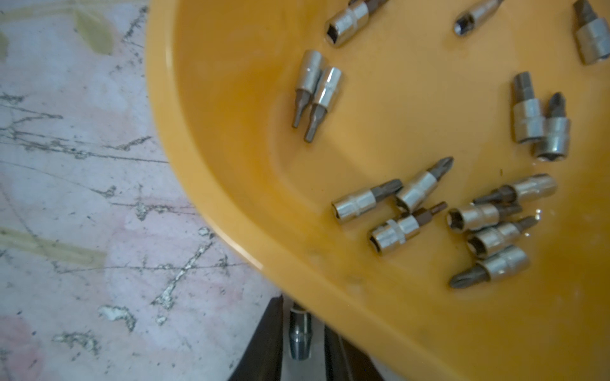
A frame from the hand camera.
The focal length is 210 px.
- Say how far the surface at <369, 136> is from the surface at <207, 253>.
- 9.4 cm
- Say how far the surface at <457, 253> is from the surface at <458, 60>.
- 9.1 cm
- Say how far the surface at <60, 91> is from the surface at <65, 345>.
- 11.2 cm
